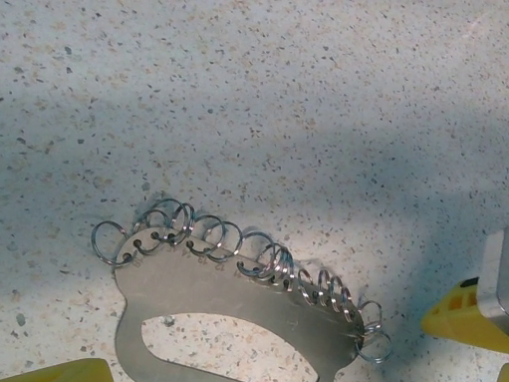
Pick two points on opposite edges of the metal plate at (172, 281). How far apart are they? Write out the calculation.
Physical size ≈ 12.6 cm
Edge pixels: (126, 302), (336, 372)
Size in pixels = √((336 − 126)² + (372 − 302)²) = 221 px
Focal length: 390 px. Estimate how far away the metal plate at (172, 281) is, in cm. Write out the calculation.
Depth = focal length × physical size / size in pixels = 390 × 12.6 / 221 = 22.2 cm
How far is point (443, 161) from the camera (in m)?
0.315
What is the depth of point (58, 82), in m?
0.201
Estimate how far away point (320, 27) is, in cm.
28.9
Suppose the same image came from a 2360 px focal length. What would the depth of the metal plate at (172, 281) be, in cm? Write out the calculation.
Depth = focal length × physical size / size in pixels = 2360 × 12.6 / 221 = 134.6 cm
